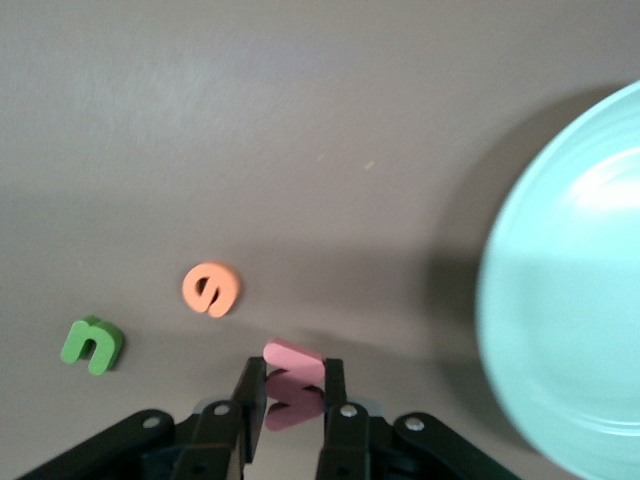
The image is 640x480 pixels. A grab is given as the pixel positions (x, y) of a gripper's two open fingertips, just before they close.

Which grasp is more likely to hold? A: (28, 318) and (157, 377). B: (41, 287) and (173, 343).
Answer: A

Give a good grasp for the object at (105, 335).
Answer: [[52, 324], [138, 363]]

